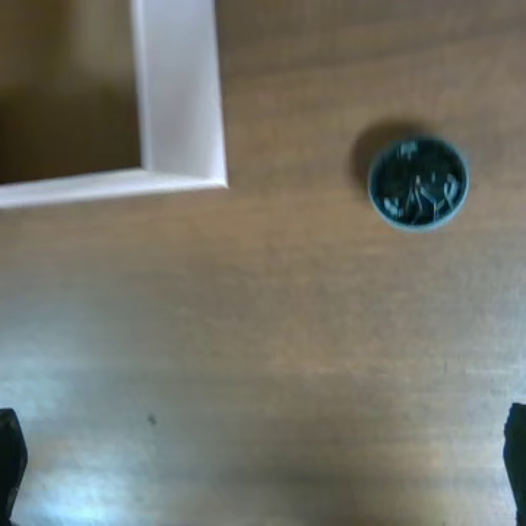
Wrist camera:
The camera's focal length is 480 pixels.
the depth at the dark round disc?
26 centimeters
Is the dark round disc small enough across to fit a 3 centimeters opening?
no
